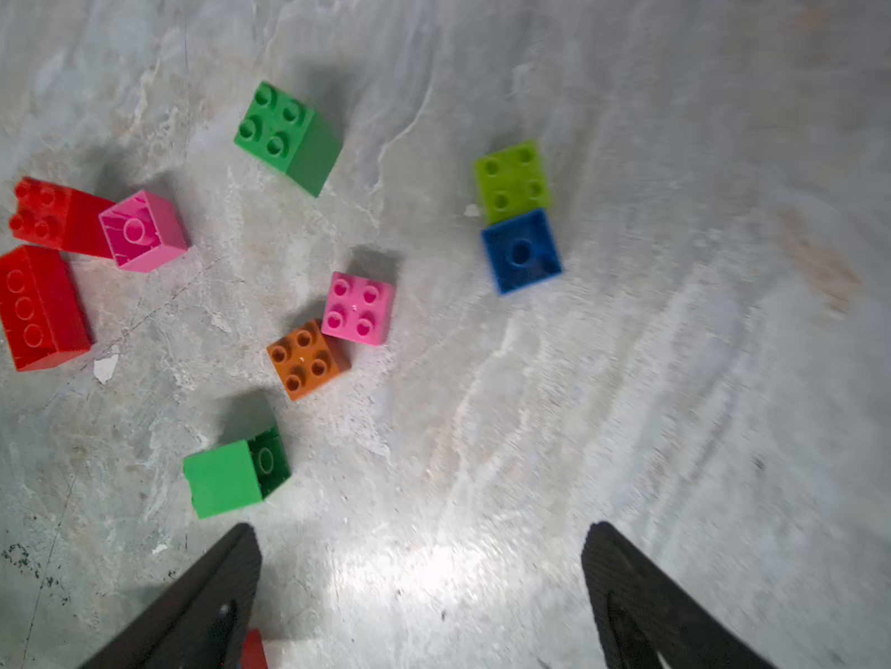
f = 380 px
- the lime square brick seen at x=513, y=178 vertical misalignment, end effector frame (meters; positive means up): +0.067
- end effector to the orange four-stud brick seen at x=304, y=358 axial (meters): 0.113
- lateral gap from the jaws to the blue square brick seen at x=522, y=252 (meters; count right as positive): +0.053
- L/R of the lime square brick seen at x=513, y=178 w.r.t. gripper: right
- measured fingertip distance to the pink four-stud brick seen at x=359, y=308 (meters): 0.125
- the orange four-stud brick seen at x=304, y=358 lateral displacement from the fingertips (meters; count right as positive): -0.060
